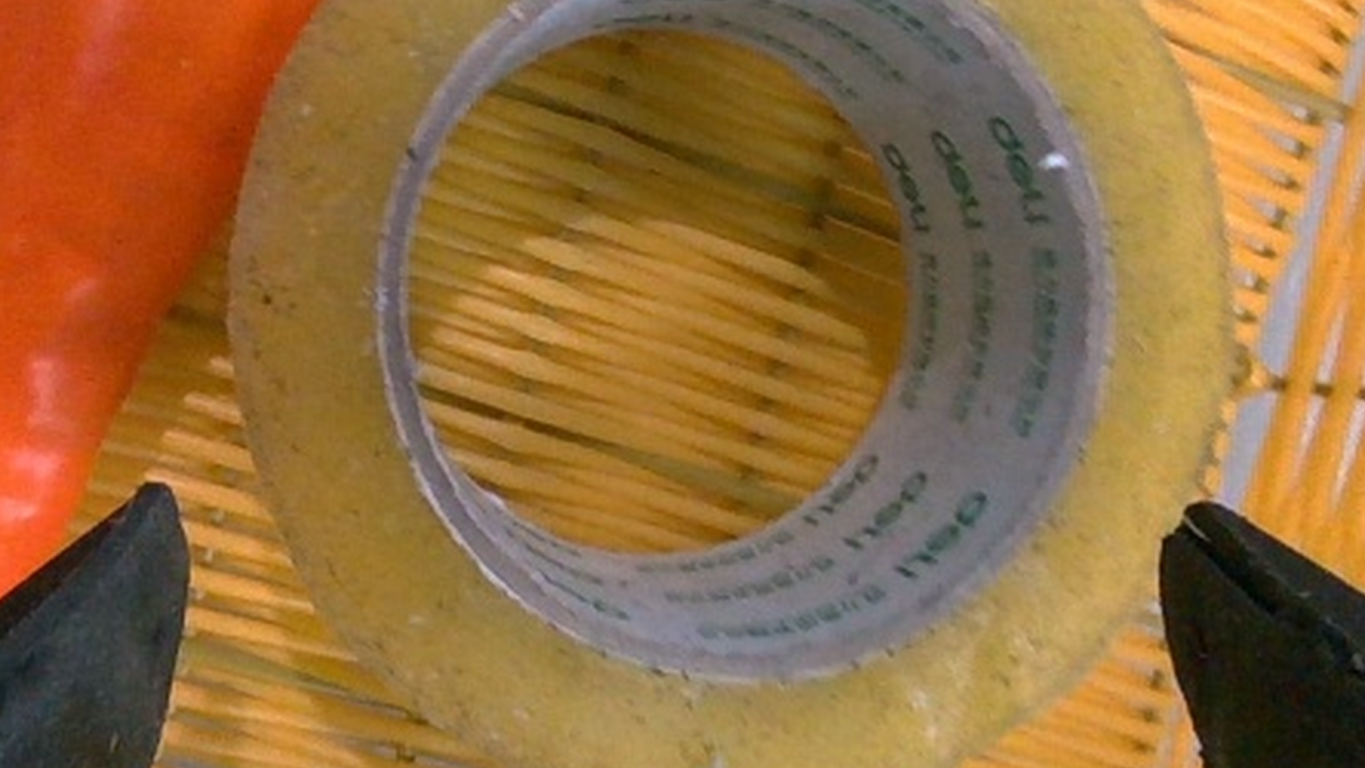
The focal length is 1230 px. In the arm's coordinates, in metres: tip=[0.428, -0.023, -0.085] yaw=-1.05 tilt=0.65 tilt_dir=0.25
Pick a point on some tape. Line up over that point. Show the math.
Tape: pixel (711, 708)
Where the gripper would land: (502, 482)
Error right in the picture: about 0.013 m
Error up in the picture: about -0.020 m
Picture right, in the arm's axes = (cos(yaw), sin(yaw)) = (cos(-1.05), sin(-1.05)) = (0.498, -0.867)
Picture up, in the arm's axes = (-sin(yaw), cos(yaw)) = (0.867, 0.498)
Move = error right * picture right + error up * picture up = 0.013 * (0.498, -0.867) + (-0.020) * (0.867, 0.498) = (-0.011, -0.021) m
New position = tip + move = (0.428, -0.023) + (-0.011, -0.021) = (0.417, -0.044) m
Length of the move = sqrt((-0.011)^2 + (-0.021)^2) = 0.024 m
Lined up before moving (within 0.02 m)? 0.024 >= 0.02, so no
